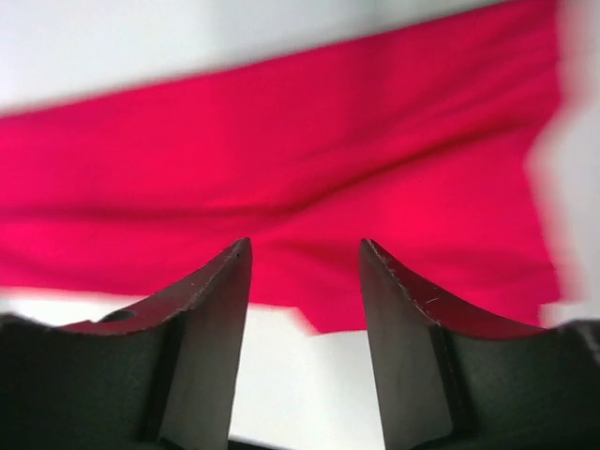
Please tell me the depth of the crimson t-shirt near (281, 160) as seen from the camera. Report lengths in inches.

11.7

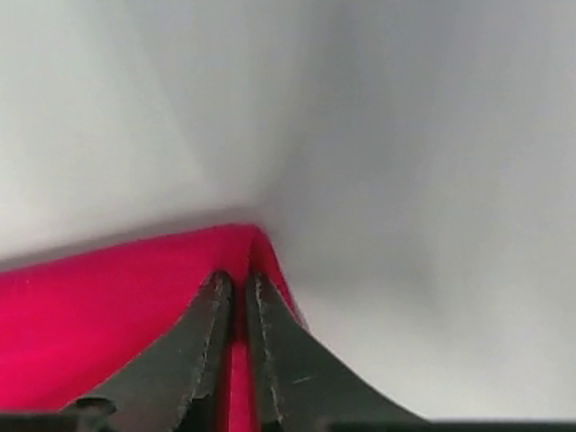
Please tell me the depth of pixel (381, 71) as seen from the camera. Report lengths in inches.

5.9

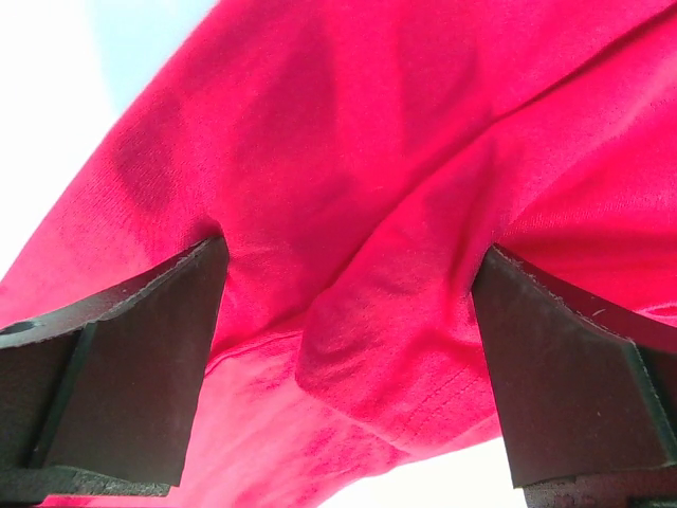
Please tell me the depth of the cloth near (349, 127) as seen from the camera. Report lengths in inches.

5.4

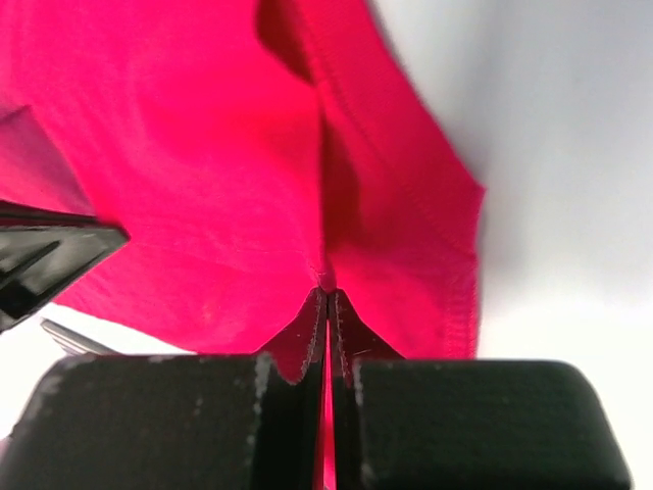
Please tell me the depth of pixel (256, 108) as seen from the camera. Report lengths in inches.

6.5

